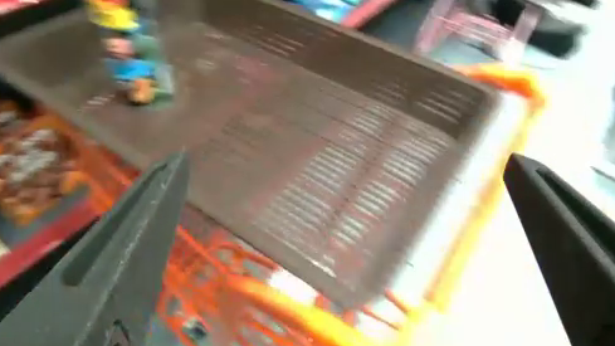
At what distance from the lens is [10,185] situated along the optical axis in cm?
64.8

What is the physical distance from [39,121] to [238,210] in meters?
0.41

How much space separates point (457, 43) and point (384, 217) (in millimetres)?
1918

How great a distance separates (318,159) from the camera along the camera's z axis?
1.664 ft

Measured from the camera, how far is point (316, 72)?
1.982 feet

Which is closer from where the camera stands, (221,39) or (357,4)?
(221,39)

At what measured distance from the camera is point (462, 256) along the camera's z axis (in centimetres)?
30.6

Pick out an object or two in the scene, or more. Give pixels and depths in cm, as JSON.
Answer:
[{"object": "can", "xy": [122, 25], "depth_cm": 43.8}]

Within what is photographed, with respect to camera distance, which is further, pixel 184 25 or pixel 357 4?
pixel 357 4

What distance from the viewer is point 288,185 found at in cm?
48.0

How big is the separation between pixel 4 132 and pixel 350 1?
98.3 cm

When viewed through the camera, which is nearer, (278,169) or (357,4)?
(278,169)

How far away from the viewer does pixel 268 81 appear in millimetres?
583

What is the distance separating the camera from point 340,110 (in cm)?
56.2

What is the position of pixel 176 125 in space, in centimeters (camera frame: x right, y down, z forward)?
(-16.2, -6.0, 51.8)

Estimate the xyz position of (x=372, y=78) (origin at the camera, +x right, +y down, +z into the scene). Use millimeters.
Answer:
(90, -130, 562)

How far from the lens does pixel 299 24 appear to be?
58.1 centimetres

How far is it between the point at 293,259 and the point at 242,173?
0.593 ft
